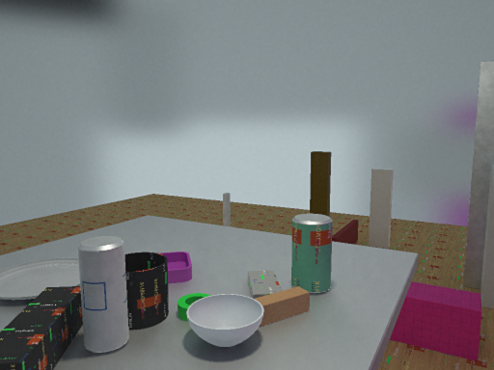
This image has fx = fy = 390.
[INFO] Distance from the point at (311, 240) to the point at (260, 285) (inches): 4.3
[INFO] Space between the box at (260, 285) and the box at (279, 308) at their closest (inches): 0.7
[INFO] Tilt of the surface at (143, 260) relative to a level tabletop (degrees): 90
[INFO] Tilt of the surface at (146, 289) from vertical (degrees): 0
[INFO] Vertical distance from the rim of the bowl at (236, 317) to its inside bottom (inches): 1.4
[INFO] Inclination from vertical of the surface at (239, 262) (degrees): 90
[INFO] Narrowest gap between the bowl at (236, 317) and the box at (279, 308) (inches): 0.2
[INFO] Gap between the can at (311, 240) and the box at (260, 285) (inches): 1.0
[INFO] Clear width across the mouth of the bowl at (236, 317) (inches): 3.7
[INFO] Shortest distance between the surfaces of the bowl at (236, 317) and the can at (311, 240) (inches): 5.1
